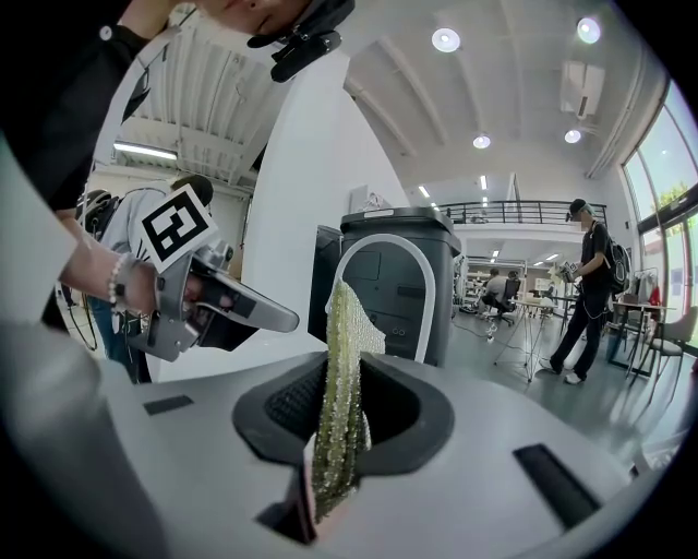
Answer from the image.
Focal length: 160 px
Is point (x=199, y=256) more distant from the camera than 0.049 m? Yep.
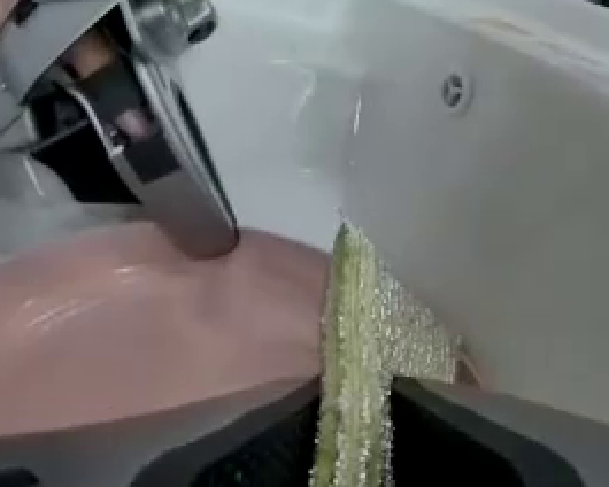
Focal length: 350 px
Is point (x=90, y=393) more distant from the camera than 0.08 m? Yep.
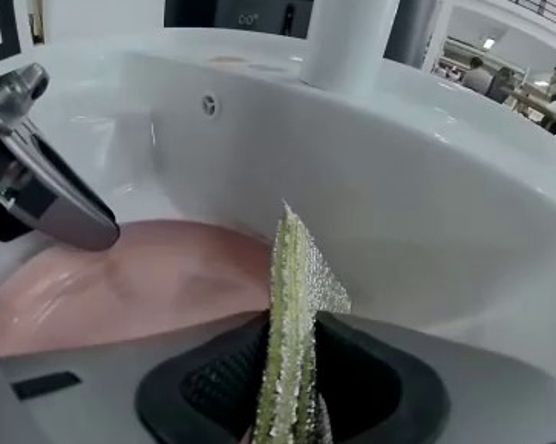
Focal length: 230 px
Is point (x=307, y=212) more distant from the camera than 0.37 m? Nope.
